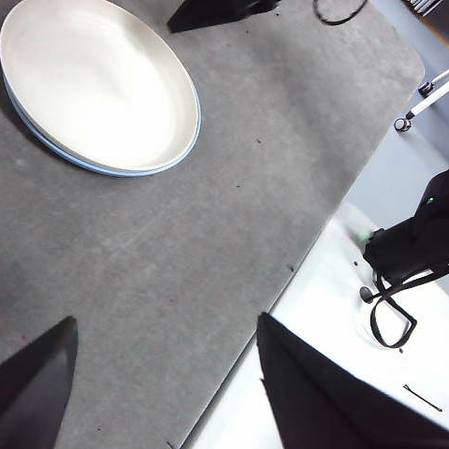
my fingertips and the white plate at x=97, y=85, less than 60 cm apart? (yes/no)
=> yes
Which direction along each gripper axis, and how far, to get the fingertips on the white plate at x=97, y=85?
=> left: 7.5 cm, up: 5.2 cm, forward: 35.8 cm
